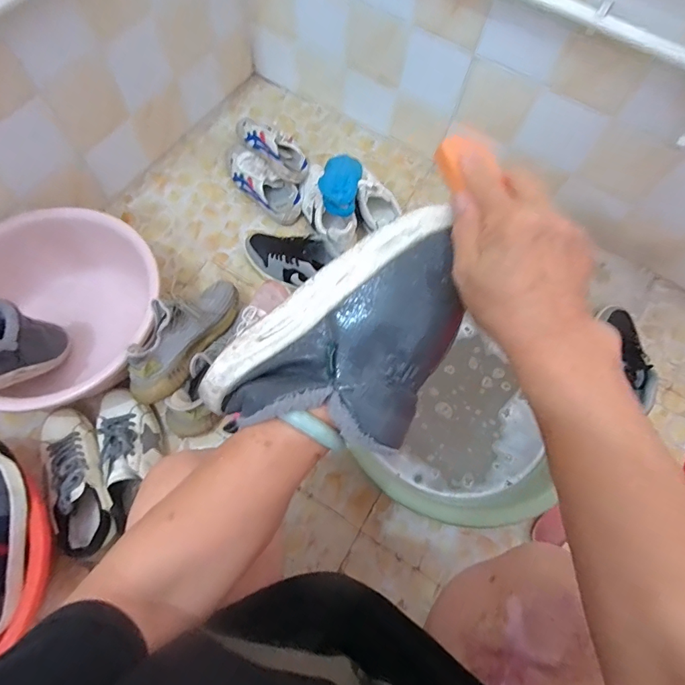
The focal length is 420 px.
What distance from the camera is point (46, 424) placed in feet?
2.436

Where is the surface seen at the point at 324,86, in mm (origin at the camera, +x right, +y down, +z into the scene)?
(-47, -675, 1094)

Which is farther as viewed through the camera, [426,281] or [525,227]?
[426,281]

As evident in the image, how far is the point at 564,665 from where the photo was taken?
11.77 inches

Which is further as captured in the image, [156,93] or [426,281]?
[156,93]

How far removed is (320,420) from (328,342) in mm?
60

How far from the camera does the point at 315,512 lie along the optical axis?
2.489ft

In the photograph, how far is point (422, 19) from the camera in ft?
2.657

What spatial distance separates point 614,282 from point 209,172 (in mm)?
993

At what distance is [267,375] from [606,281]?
937 millimetres

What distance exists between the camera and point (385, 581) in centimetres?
73.2

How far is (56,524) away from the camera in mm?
636

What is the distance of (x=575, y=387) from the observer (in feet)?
0.818

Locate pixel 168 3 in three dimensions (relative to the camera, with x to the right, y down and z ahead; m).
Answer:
(-0.348, -0.680, 0.825)

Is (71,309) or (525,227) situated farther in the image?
(71,309)

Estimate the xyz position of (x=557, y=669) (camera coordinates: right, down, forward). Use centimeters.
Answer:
(15.3, 23.3, 30.0)

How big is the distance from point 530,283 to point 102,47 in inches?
35.43

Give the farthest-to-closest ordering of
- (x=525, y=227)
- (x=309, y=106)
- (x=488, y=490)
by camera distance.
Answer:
(x=309, y=106) > (x=488, y=490) > (x=525, y=227)

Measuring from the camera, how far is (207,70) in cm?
100.7

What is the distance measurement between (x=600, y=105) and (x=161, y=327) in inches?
35.35

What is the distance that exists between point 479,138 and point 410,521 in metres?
0.827

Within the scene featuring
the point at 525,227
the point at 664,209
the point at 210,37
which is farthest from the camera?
the point at 210,37

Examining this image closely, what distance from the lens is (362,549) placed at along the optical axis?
0.751m
